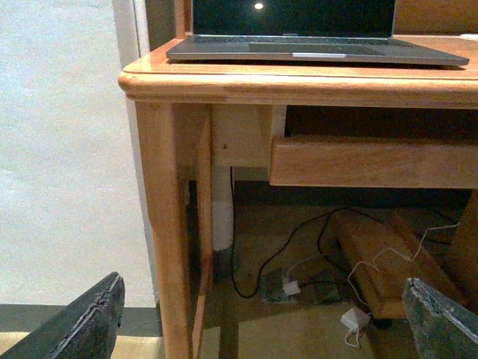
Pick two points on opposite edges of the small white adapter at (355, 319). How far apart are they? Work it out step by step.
True size ≈ 6.0 cm
Edge pixels: (347, 311), (363, 327)
Size in the image = √((363 − 347)² + (327 − 311)²) = 23 px
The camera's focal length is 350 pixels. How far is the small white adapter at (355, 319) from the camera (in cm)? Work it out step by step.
Depth = focal length × true size ÷ size in the image = 350 × 6.0 ÷ 23 = 91.3 cm
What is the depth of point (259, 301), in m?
1.057
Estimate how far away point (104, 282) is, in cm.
9.2
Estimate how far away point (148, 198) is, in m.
0.388
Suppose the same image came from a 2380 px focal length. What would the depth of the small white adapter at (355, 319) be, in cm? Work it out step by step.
Depth = focal length × true size ÷ size in the image = 2380 × 6.0 ÷ 23 = 620.9 cm
